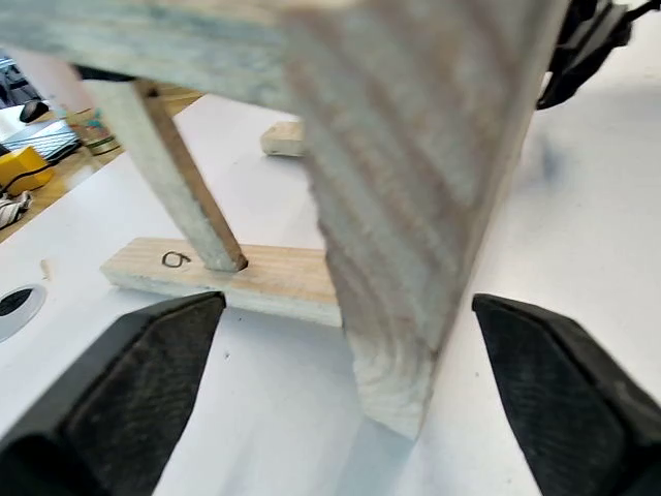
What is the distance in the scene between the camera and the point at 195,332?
0.264 feet

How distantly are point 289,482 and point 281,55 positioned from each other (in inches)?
5.88

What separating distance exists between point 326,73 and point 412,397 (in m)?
0.104

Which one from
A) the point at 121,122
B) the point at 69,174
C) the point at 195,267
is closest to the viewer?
the point at 121,122

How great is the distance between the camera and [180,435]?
74 mm

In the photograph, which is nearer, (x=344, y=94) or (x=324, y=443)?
(x=344, y=94)

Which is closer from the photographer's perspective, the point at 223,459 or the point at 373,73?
the point at 373,73

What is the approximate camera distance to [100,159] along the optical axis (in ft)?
1.544

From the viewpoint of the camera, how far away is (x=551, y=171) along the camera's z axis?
0.227 meters

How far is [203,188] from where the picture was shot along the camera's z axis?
0.150m

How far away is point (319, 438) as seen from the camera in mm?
139

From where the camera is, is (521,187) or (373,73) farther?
(521,187)

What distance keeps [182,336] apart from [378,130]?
0.065m

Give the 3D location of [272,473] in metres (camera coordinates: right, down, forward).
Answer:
(-0.028, 0.086, 0.134)

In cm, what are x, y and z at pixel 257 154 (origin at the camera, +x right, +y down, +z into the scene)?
(-8.8, -12.7, 34.0)

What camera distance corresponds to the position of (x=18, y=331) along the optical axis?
0.228 m

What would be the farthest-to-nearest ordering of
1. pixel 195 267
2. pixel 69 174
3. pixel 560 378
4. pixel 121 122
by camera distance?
1. pixel 69 174
2. pixel 195 267
3. pixel 121 122
4. pixel 560 378

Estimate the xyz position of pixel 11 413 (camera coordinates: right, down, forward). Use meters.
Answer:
(-0.193, 0.084, 0.180)

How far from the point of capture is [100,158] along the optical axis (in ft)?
1.544

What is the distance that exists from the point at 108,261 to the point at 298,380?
0.173 m

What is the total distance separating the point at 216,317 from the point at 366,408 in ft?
0.252

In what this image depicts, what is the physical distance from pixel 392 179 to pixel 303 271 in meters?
0.113

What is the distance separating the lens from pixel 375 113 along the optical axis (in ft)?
0.218
